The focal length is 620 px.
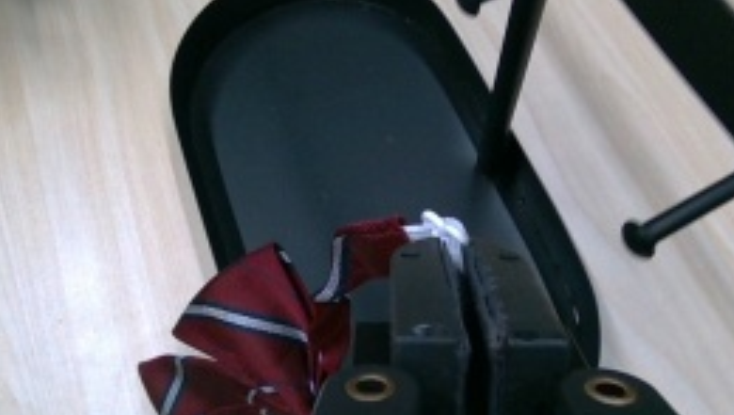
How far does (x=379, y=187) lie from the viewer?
1.060 ft

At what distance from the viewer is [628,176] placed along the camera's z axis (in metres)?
0.325

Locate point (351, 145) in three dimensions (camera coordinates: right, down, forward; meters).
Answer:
(-0.008, -0.033, 0.335)

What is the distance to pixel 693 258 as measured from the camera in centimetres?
30.4

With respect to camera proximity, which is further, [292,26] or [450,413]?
[292,26]

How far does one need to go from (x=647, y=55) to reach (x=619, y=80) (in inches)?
1.06

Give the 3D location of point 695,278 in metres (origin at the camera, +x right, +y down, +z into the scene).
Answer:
(0.165, 0.035, 0.299)

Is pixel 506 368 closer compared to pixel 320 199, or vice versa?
pixel 506 368

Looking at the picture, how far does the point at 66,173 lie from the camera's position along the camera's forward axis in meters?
0.339

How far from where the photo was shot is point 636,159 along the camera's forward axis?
0.330 metres

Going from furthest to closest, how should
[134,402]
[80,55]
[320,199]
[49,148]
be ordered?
[80,55], [49,148], [320,199], [134,402]

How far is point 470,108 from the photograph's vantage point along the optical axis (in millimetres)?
337

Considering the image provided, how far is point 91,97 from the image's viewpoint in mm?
360

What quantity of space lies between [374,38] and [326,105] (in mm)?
54

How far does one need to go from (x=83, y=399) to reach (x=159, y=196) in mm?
108

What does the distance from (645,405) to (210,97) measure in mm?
322

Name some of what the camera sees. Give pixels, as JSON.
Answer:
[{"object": "bow tie", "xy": [249, 345]}]

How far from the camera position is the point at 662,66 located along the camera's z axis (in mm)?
356
